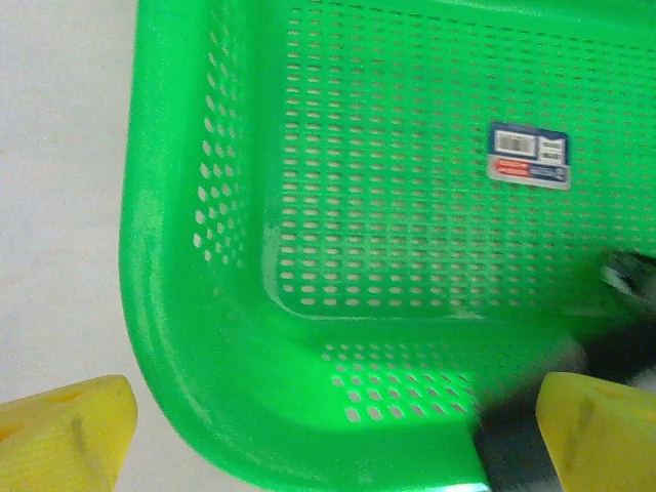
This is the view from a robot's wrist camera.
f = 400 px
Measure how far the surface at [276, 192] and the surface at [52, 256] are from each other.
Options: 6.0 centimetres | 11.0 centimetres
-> 11.0 centimetres
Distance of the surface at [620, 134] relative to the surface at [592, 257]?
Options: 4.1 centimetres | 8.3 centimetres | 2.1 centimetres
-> 8.3 centimetres
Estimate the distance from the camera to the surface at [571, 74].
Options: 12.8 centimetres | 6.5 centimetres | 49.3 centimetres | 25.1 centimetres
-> 25.1 centimetres
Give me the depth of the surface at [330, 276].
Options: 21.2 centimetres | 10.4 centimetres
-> 21.2 centimetres
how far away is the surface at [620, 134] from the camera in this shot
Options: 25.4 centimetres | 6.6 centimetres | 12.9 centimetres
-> 25.4 centimetres
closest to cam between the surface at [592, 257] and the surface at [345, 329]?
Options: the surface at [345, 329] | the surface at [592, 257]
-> the surface at [345, 329]
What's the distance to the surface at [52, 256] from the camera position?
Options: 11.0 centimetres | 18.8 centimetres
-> 18.8 centimetres
